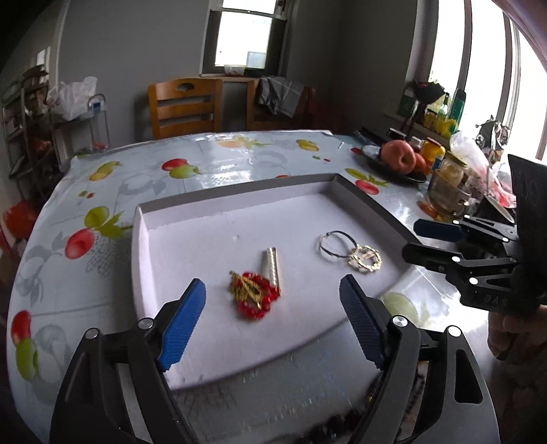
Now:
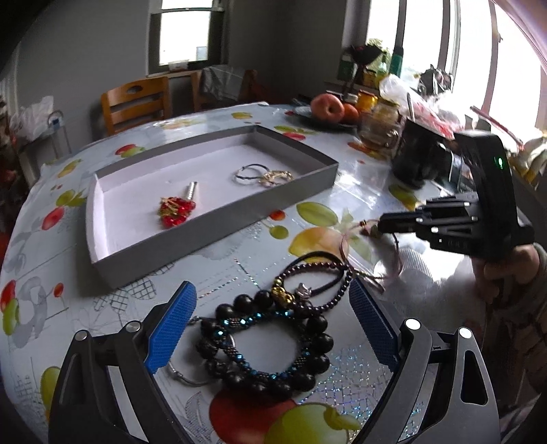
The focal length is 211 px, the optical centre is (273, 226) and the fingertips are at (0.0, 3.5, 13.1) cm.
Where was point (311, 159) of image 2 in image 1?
[396, 234]
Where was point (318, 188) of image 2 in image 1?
[401, 273]
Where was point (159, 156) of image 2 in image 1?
[224, 197]
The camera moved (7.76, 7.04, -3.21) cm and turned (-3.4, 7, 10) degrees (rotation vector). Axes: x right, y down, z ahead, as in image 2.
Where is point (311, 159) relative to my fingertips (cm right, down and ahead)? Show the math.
In image 1: (396, 234)
Lens distortion: too large to triangulate
Depth by eye ~ 29.9 cm
Right of the camera ~ 5.6 cm
Down from the camera ~ -9.9 cm
From the fingertips = (right, down, depth) - fingertips = (5.6, -9.9, 29.9) - (0.0, 3.5, 13.1) = (5.6, -13.4, 16.8) cm
Between the fingers? no
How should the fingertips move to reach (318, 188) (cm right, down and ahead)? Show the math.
In image 1: (401, 273)
Lens distortion: too large to triangulate
Depth by eye ~ 26.1 cm
Right of the camera = (x - centre x) * depth / focal length = (318 - 273) * 26.1 / 211 = 5.6 cm
Down from the camera = (y - centre y) * depth / focal length = (188 - 226) * 26.1 / 211 = -4.7 cm
From the fingertips = (right, down, depth) - fingertips = (5.6, -4.7, 26.1) - (0.0, 3.5, 13.1) = (5.6, -8.2, 13.0) cm
Between the fingers? no
